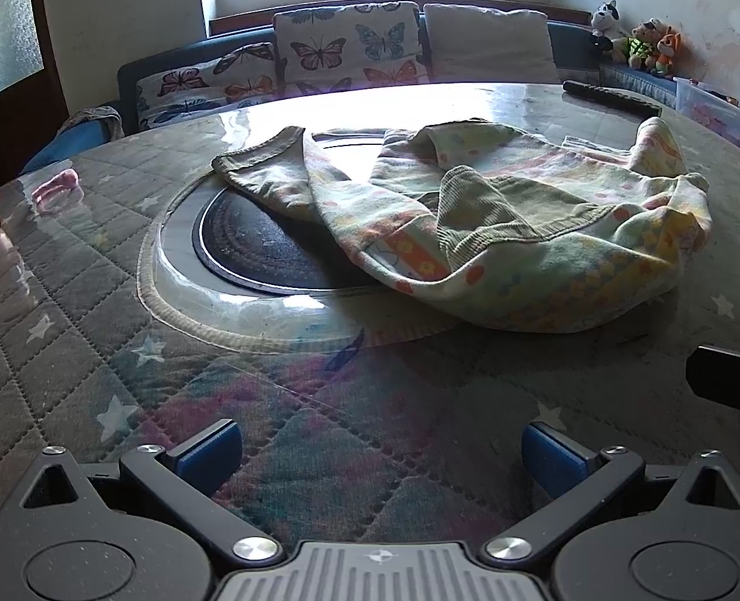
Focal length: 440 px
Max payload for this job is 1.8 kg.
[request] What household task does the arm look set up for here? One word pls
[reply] Folding
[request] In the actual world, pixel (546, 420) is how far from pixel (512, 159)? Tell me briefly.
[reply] ~26.0 cm
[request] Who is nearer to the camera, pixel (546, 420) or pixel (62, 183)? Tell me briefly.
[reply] Pixel (546, 420).
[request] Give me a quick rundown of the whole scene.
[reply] A gripper with blue pads faces a shiny table with a crumpled, pastel-patterned cloth on it. The table has a quilted, star-patterned cover and a round dark panel in the middle. Behind it is a blue sofa with cushions, two of them printed with butterflies, and some plush toys off to the right.
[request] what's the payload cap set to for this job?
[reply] The payload cap is set to 1.8 kg.
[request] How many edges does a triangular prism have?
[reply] Nine edges
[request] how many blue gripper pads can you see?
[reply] Two
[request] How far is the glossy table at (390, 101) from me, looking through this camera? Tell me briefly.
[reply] Close to 53.5 cm.
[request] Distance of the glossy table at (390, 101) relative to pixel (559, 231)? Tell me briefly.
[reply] approx 41.1 cm
